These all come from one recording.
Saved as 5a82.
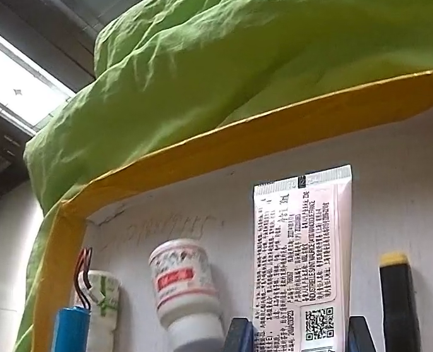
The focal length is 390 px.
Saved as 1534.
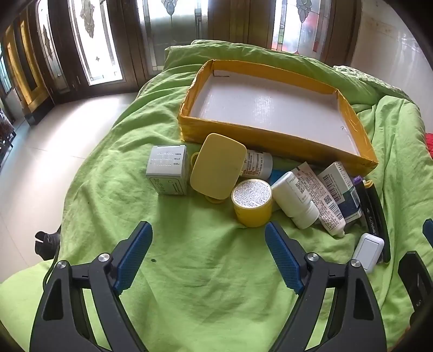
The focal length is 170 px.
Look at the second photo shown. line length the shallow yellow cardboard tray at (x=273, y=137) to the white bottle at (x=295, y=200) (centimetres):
7.7
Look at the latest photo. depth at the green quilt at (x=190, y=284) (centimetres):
12.2
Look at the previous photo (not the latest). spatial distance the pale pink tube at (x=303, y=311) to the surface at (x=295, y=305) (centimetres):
0.3
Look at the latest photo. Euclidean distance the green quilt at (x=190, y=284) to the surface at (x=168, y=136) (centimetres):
17.8
